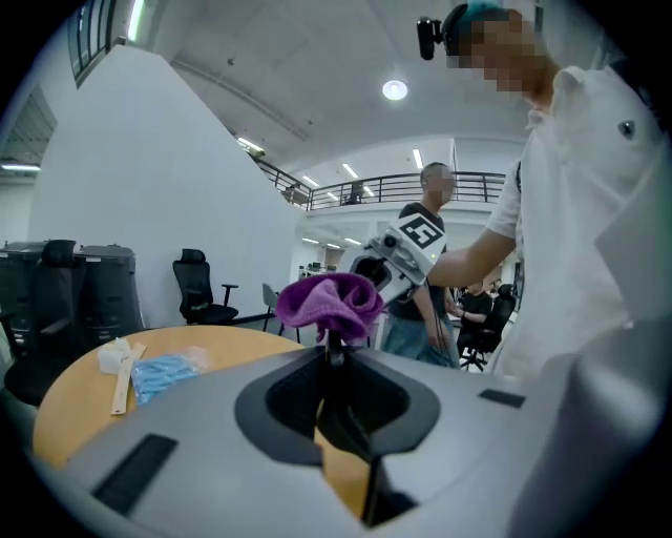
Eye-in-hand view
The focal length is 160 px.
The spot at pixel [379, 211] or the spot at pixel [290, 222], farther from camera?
The spot at pixel [379, 211]

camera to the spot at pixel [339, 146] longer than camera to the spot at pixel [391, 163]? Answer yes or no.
No

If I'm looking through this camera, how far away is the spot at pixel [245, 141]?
4.88 m

